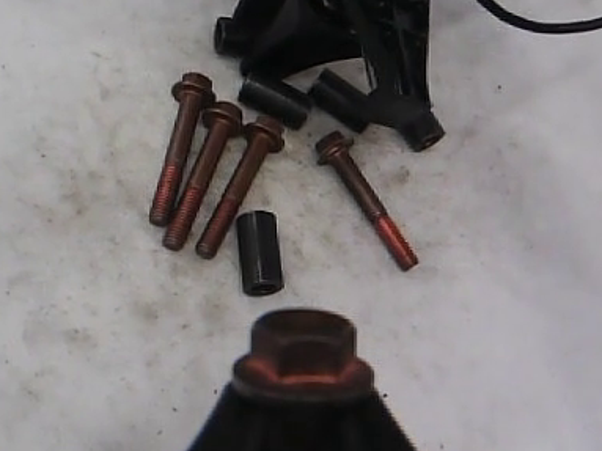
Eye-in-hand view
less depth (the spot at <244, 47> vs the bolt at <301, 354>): the bolt at <301, 354>
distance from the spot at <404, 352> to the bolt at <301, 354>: 25.0 cm
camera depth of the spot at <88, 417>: 28.9 cm
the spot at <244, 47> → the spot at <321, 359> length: 29.3 cm
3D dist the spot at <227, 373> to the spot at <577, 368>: 17.3 cm
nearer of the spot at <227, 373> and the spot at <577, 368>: the spot at <227, 373>
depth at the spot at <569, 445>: 35.6 cm
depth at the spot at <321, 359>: 10.6 cm
